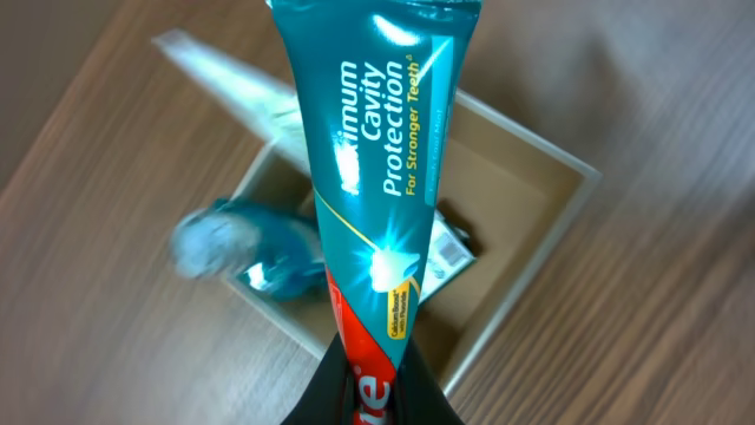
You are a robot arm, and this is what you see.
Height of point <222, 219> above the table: 17 centimeters
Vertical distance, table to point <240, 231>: 16 centimeters
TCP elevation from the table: 24 centimeters
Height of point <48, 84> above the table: 2 centimeters
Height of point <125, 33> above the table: 0 centimeters
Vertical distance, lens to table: 34 centimeters
